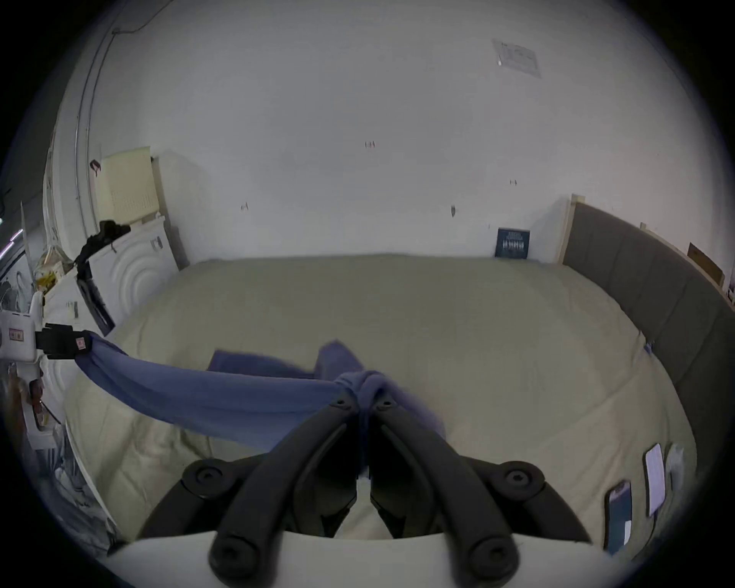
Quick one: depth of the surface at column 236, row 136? approx. 724 millimetres
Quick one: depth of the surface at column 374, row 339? approx. 462 millimetres
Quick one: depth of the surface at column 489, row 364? approx. 368 millimetres
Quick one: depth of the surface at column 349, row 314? approx. 546 millimetres
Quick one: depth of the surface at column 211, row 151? approx. 763 millimetres
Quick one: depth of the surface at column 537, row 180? approx. 667 millimetres
